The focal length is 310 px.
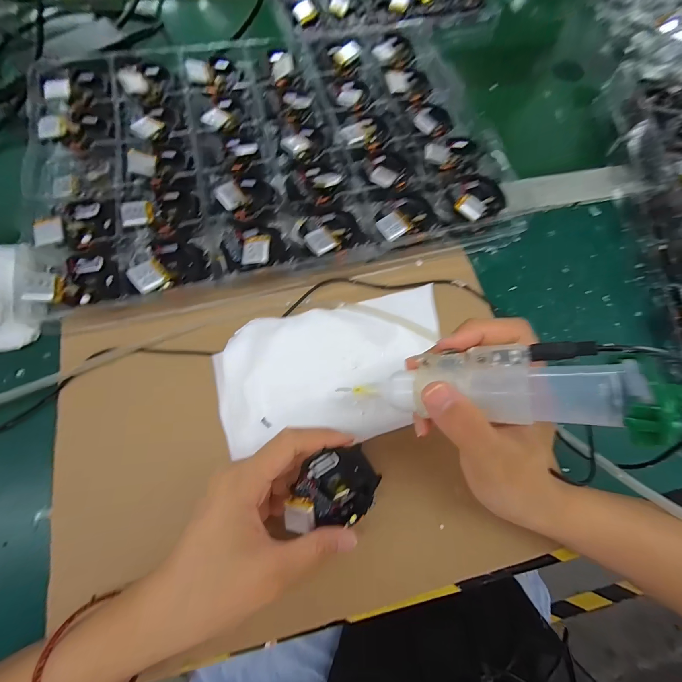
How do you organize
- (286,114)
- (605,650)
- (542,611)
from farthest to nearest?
(605,650) → (542,611) → (286,114)

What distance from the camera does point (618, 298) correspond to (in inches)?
11.85

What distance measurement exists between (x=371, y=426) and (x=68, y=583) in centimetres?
24.0

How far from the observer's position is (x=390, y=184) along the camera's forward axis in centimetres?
28.8

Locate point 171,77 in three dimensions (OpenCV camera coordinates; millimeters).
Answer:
(-185, -289, 337)

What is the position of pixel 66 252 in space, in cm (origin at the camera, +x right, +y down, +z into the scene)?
(-23.1, -7.4, 26.0)

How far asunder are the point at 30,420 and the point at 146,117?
0.995ft

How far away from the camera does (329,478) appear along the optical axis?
0.202 metres

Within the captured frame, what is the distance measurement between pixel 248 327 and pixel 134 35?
42.4 cm

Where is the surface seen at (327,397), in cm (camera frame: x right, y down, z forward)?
(-1.1, 4.5, 24.6)

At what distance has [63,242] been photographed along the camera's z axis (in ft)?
0.853

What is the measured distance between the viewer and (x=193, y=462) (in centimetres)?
33.5

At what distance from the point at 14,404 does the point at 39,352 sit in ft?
0.153

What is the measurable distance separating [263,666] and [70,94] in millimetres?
624

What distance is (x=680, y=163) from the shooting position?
0.314 meters

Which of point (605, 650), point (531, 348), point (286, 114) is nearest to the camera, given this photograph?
point (531, 348)

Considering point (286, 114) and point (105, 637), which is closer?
point (105, 637)

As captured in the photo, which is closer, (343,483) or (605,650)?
(343,483)

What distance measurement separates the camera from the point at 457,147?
30.7 centimetres

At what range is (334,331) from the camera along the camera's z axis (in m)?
0.267

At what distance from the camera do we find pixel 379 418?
0.243m

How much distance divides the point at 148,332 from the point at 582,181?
461 mm

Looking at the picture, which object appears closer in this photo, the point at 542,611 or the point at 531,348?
the point at 531,348
